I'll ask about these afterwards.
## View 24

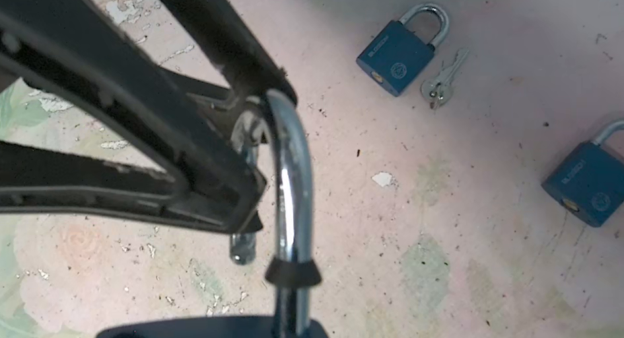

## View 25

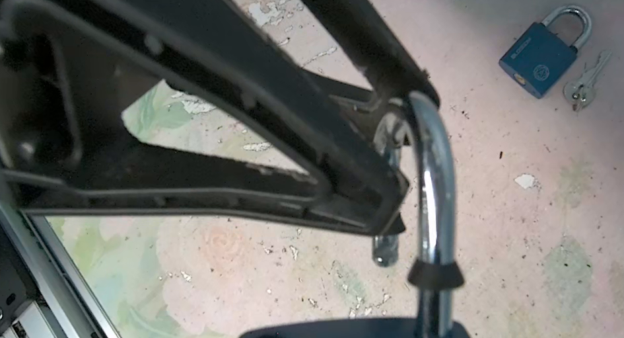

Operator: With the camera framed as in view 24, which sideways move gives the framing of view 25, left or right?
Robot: Left.
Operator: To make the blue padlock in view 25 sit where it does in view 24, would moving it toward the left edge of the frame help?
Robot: Yes.
